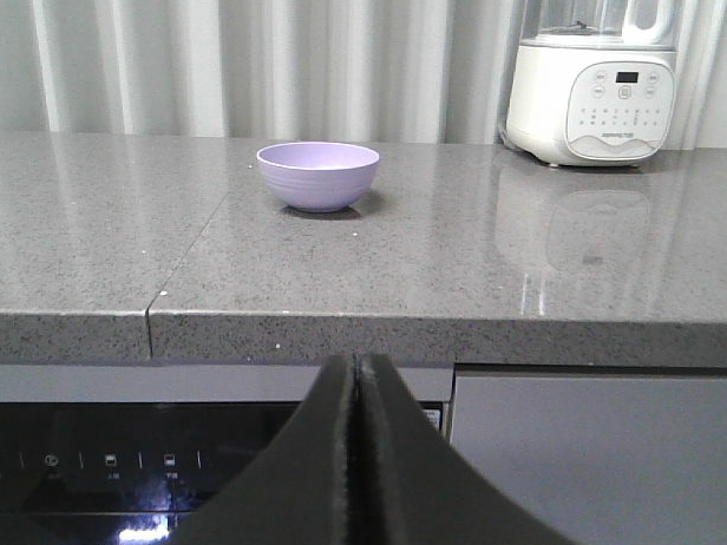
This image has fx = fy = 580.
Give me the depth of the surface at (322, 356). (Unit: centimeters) 43.8 cm
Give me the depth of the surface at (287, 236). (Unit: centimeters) 56.3 cm
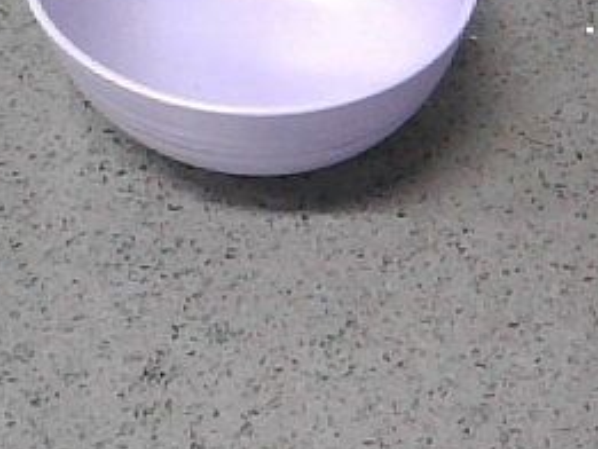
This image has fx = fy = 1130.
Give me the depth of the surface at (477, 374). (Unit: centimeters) 32.3 cm
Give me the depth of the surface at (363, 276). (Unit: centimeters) 34.6 cm
